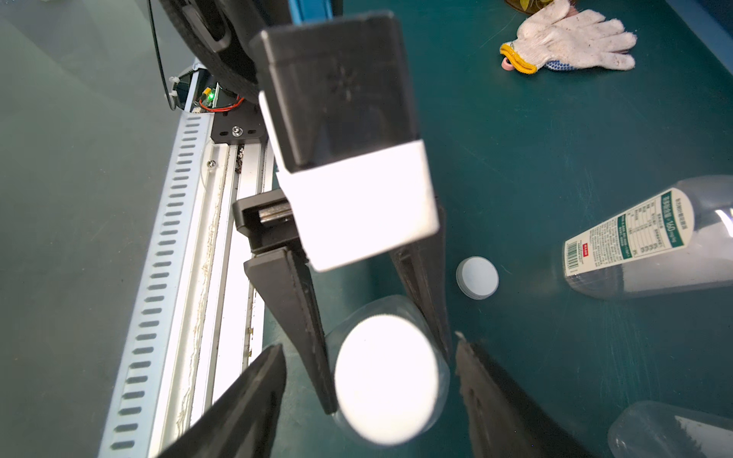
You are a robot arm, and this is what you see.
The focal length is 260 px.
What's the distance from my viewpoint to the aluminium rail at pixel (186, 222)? Roughly 11.6 inches from the viewpoint.
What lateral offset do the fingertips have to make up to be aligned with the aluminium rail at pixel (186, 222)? From here, 8.3 inches left.
